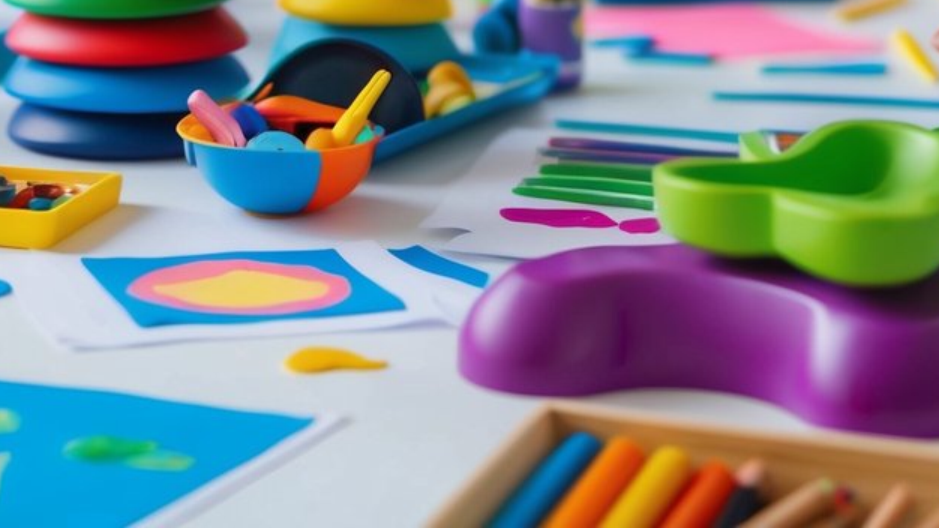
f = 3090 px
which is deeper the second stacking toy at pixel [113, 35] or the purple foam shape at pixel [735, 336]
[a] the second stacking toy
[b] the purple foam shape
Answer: a
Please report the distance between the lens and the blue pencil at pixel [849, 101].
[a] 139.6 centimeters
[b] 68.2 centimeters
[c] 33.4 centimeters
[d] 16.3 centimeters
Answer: a
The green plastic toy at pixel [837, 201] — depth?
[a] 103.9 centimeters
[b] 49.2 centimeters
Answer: a
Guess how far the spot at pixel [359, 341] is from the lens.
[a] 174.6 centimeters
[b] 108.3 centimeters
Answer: b
